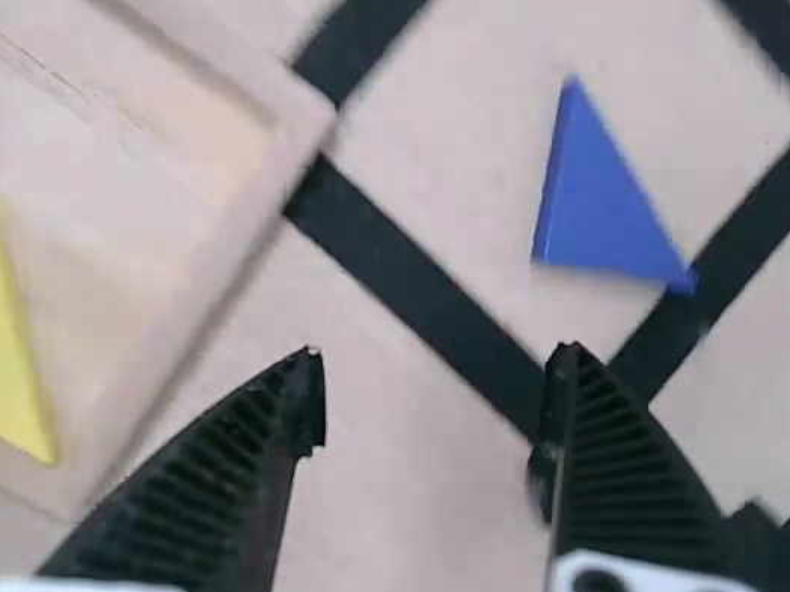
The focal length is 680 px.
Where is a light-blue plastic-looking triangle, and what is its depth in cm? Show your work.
Position in the image: (599, 222)
Edge pixels: (534, 244), (637, 182)
Size in the image = √((637 - 534)² + (244 - 182)²) = 120 px
Physical size ≈ 3.2 cm
Depth = focal length · physical size / size in the image = 680 · 3.2 / 120 = 18.1 cm
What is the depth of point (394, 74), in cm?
18.1
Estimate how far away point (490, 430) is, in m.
0.193
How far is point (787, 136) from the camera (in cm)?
19.9
